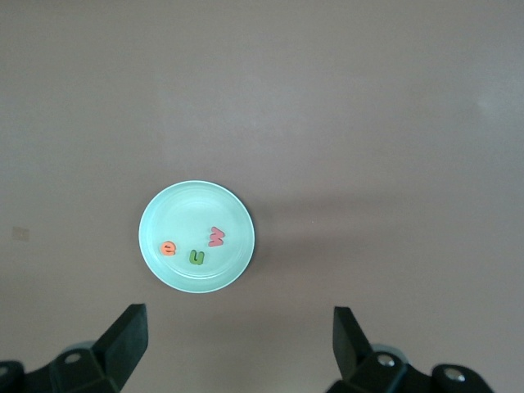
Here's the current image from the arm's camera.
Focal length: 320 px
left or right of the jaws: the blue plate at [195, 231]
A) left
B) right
A
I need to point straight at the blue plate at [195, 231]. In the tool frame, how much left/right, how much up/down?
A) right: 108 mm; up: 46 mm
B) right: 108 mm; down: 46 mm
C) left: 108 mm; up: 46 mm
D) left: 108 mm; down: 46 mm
D
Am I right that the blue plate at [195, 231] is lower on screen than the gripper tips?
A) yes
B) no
B
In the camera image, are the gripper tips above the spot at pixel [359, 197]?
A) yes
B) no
B
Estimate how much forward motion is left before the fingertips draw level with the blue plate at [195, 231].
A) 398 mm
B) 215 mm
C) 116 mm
A
